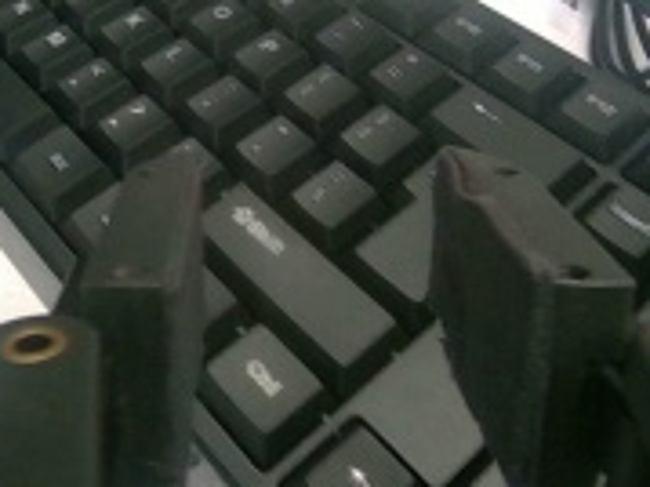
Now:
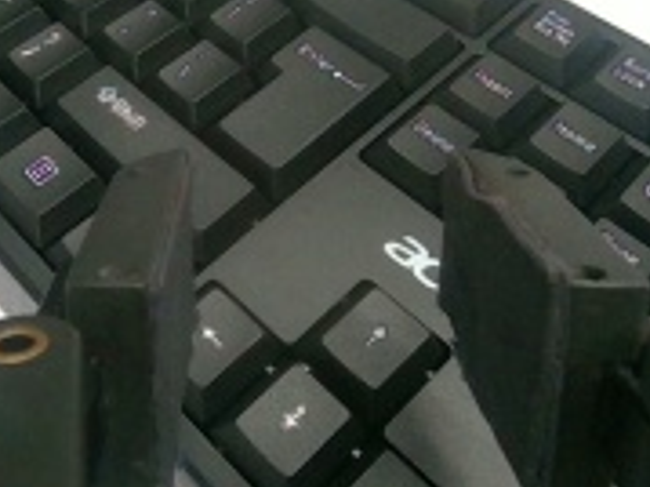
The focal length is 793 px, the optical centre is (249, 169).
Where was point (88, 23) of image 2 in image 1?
[220, 138]
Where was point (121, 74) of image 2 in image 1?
[253, 190]
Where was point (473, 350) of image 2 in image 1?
on the gripper
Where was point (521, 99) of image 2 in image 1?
out of view
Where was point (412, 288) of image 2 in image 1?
hidden
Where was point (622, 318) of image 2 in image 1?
on the gripper
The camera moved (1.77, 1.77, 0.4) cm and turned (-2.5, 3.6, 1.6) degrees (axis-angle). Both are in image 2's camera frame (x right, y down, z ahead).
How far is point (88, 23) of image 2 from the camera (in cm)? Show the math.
In image 1: (220, 138)
Lens distortion: small
With the camera's turn undone = (220, 138) rotated by (2.5, -3.6, -1.6) degrees = (168, 105)
Parallax in y = 105 − 23 = 82 px
Pixels from centre = 105 − 169 = -64 px
Depth = (focal length × move down − pixels from centre × move ahead) ÷ parallax = (793 × 1.77 − (-64) × 0.4) ÷ 82 = (1403.61 − (-25.6)) ÷ 82 = 1429.21 ÷ 82 = 17.4 cm
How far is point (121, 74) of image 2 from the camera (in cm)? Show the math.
In image 1: (253, 190)
Lens distortion: small
With the camera's turn undone = (253, 190) rotated by (2.5, -3.6, -1.6) degrees = (203, 156)
Parallax in x = 203 − 121 = 82 px
Pixels from centre = 203 − 249 = -46 px
Depth = (focal length × move right − pixels from centre × move ahead) ÷ parallax = (793 × 1.77 − (-46) × 0.4) ÷ 82 = (1403.61 − (-18.4)) ÷ 82 = 1422.01 ÷ 82 = 17.3 cm
